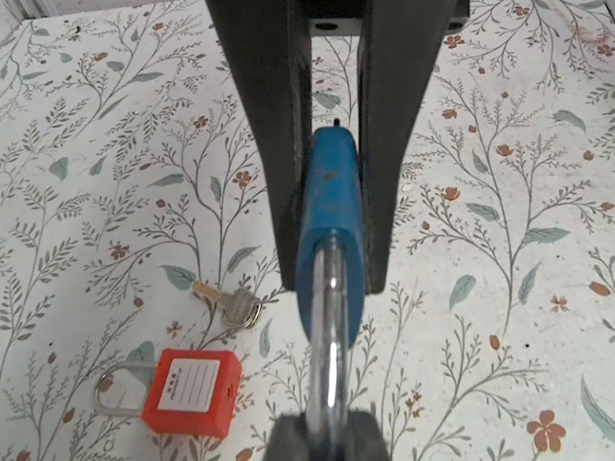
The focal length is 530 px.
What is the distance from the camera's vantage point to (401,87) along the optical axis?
119 mm

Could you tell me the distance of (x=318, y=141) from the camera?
128 millimetres

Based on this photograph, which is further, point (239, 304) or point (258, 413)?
point (239, 304)

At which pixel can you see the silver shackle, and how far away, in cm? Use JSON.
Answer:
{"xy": [328, 367], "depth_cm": 9.3}

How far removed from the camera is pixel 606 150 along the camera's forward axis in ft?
1.22

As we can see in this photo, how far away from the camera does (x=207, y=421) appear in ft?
1.00

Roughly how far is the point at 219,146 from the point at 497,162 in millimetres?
233

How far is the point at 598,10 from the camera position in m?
0.47

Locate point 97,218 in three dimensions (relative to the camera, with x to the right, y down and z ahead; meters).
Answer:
(-0.171, -0.012, 0.443)

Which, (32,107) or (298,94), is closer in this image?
(298,94)

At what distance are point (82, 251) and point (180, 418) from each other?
0.17 meters

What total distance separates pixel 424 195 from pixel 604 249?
11.9 cm

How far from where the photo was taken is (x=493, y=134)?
0.41 meters

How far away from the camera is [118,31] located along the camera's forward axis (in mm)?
625

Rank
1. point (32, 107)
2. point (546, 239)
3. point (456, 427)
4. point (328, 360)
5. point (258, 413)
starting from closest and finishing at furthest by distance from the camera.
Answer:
point (328, 360), point (456, 427), point (258, 413), point (546, 239), point (32, 107)

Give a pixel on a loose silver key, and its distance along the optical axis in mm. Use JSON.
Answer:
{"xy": [232, 306], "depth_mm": 363}

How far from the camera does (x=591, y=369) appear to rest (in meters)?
0.29

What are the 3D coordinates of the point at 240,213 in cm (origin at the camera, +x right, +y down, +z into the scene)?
(-5.2, -1.5, 41.2)

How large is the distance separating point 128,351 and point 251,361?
0.08 m
